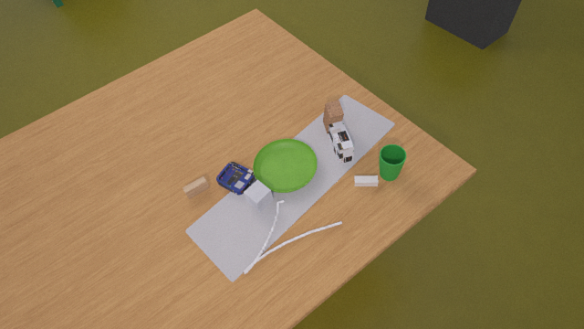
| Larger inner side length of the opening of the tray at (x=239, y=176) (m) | 0.08 |
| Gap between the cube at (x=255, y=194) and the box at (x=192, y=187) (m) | 0.13 |
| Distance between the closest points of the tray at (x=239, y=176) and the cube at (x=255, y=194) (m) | 0.03 |
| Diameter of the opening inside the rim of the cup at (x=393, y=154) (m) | 0.06 |
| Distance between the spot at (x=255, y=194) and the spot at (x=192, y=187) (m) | 0.19 |
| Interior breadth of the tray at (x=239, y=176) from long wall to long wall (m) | 0.06 |
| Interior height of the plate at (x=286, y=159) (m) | 0.02 |
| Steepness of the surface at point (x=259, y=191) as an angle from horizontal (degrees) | 1 |
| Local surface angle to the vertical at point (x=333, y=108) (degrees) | 73 |
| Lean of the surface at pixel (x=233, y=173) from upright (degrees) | 89 |
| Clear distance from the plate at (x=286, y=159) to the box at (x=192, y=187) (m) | 0.13 |
